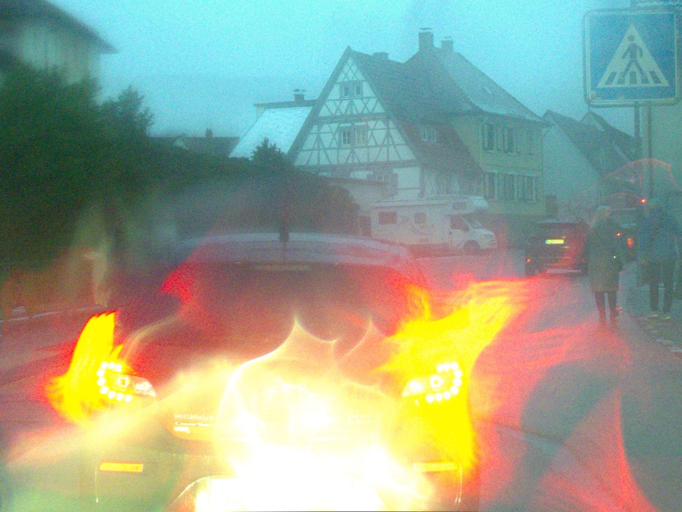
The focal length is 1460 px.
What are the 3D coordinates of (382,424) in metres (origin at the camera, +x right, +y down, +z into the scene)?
(0.16, 0.64, 5.55)

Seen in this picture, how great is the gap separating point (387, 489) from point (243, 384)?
671 mm

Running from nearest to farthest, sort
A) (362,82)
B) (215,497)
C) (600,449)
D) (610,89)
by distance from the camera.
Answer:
(215,497), (600,449), (610,89), (362,82)

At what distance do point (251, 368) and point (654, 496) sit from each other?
3.45 m

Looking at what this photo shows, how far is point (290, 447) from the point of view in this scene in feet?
18.0

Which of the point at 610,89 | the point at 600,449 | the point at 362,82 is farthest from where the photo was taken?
the point at 362,82

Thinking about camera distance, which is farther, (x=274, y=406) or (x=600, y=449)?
(x=600, y=449)

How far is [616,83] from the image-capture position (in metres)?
12.3

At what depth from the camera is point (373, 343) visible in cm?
556

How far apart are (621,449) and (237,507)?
495cm

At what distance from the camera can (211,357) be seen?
5.59 meters

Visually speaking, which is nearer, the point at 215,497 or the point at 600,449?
the point at 215,497

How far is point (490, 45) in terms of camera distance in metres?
12.3

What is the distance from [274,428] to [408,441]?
1.68 feet

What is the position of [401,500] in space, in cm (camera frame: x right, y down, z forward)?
(23, 91, 547)

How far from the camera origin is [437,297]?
5.72 m

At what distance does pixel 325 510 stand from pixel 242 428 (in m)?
0.44

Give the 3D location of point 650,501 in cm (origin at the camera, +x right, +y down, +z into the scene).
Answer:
(168, 133, 795)

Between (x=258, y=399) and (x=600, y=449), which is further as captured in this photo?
(x=600, y=449)

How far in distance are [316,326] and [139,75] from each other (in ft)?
85.1

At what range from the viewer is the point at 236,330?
5537mm

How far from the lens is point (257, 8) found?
5.45 metres

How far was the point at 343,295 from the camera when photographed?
224 inches
